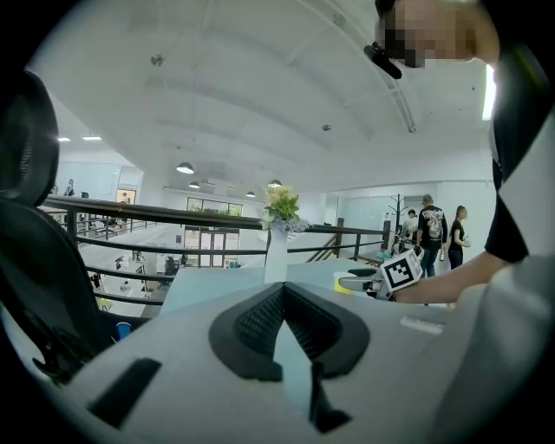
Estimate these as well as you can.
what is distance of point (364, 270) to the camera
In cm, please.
Approximately 35.4 cm.
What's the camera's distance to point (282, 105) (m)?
Approximately 2.484 m.
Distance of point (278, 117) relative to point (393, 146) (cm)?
Approximately 302.9 cm.
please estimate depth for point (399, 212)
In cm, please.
Approximately 198.7 cm.
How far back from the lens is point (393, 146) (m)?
Approximately 2.426 m.
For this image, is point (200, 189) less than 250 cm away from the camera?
No.
